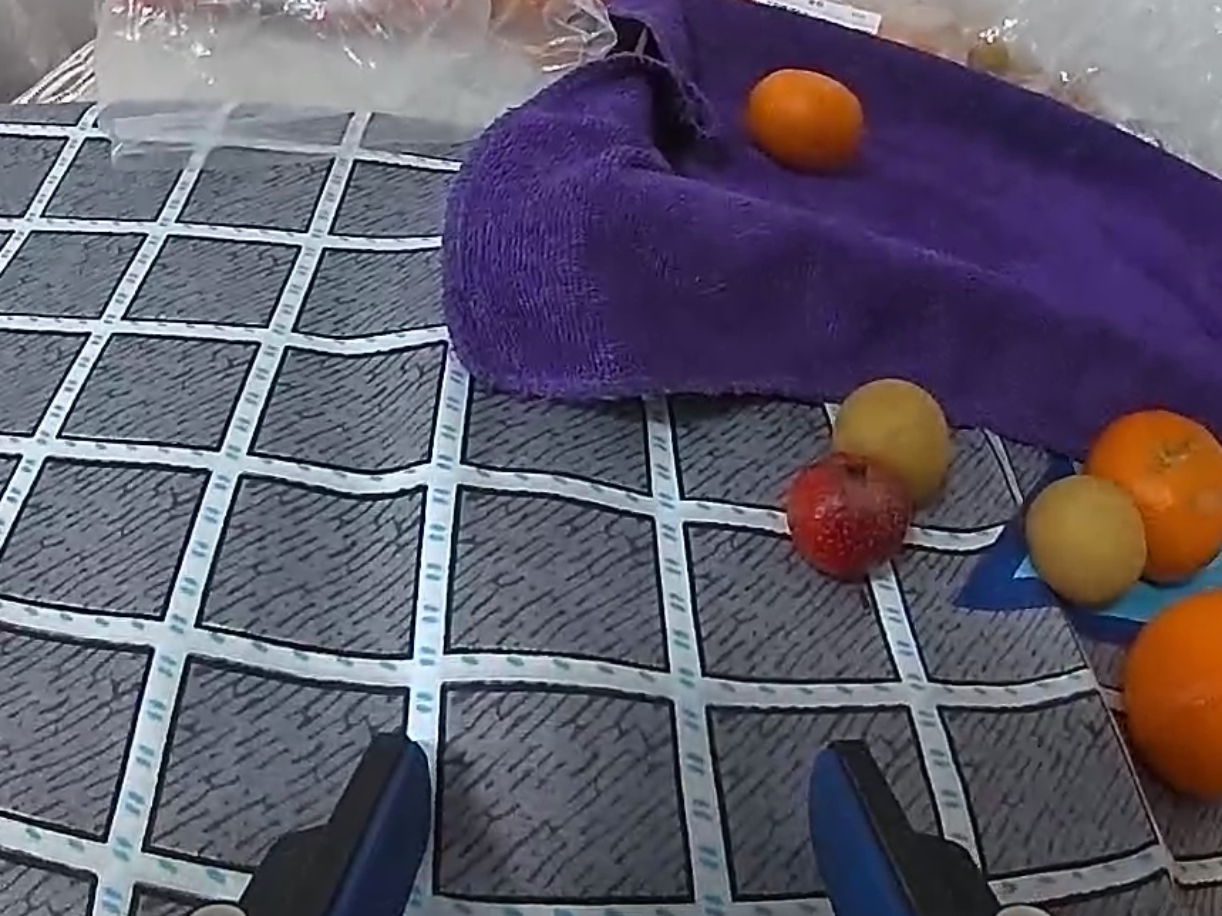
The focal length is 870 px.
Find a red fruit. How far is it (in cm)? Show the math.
Position in the image: (849, 507)
Edge pixels: (793, 544), (900, 482)
Size in pixels = √((900 − 793)² + (544 − 482)²) = 124 px
Real size ≈ 2.3 cm
Depth = focal length × real size / size in pixels = 870 × 2.3 / 124 = 16.1 cm
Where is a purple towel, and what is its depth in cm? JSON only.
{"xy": [1016, 256], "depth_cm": 26.1}
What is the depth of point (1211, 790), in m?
0.128
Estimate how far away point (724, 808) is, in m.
0.125
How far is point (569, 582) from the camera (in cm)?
14.7
